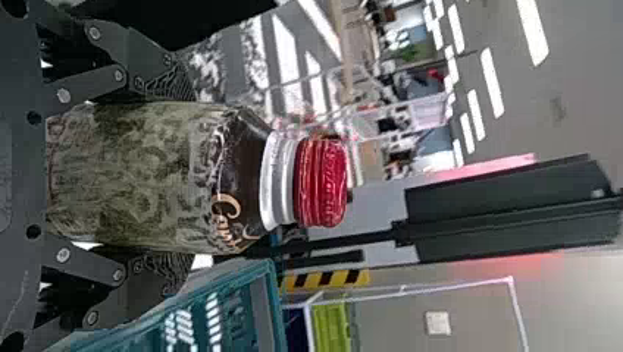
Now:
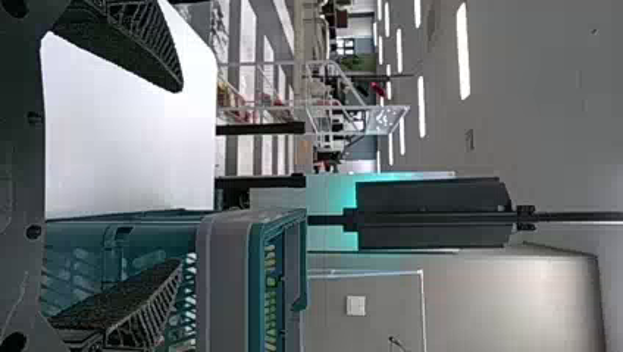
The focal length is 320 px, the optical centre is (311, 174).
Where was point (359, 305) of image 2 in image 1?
[441, 323]
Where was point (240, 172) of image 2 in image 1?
hidden
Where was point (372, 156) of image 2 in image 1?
[449, 146]
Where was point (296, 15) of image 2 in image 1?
[336, 23]
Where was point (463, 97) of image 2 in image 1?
[537, 63]
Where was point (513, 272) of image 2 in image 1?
out of view
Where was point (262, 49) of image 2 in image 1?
[305, 64]
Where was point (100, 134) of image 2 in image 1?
hidden
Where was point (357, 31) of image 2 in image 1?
[409, 21]
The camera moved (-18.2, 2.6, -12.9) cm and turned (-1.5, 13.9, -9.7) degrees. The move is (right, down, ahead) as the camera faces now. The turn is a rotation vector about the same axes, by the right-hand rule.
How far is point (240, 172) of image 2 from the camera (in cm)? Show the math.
In image 1: hidden, so can't triangulate
Depth by eye ≈ 347.7 cm
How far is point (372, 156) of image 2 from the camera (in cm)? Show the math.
In image 1: (449, 146)
Lens distortion: small
With the camera's turn undone = (449, 146) rotated by (1.5, -13.9, 9.7) degrees = (368, 156)
Shift in x = 368 - 372 = -4 px, too small to triangulate
Depth by eye ≈ 712.4 cm
